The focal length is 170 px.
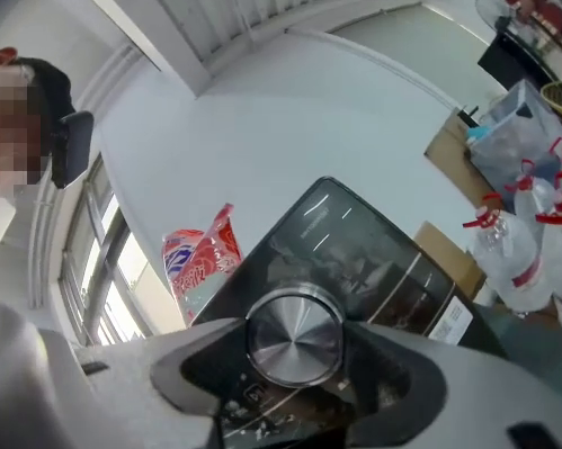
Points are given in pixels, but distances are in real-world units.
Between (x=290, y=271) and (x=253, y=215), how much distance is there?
857 millimetres

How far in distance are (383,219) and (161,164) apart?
154.9cm

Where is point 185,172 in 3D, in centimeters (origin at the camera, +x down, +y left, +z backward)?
(-36.6, 66.8, -111.3)

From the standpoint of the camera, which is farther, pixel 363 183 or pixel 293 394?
pixel 363 183

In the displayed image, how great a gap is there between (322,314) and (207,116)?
1.52m

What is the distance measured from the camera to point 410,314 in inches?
3.66

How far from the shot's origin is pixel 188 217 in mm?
1048

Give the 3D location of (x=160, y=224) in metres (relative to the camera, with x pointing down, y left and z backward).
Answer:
(-0.013, 0.856, -1.098)

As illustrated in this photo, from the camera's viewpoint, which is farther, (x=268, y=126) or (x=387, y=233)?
(x=268, y=126)

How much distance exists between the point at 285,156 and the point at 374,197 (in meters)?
0.55

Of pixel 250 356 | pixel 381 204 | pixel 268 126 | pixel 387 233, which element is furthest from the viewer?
pixel 268 126

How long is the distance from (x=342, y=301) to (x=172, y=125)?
1749 millimetres

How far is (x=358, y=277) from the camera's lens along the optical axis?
0.11 metres

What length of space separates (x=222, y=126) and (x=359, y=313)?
4.434ft

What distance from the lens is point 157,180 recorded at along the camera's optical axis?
1.17 metres

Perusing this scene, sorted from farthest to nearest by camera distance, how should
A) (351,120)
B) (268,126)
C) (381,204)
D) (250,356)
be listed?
(268,126), (351,120), (381,204), (250,356)

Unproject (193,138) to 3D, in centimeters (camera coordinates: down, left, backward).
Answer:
(-63.9, 65.7, -115.7)

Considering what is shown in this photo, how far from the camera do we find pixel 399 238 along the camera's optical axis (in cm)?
10.7

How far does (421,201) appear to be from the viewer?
761 millimetres

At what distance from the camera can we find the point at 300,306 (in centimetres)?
8.6

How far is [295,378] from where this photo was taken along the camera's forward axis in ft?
0.25

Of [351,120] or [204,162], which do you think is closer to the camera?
[351,120]

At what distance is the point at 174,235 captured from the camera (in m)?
0.36
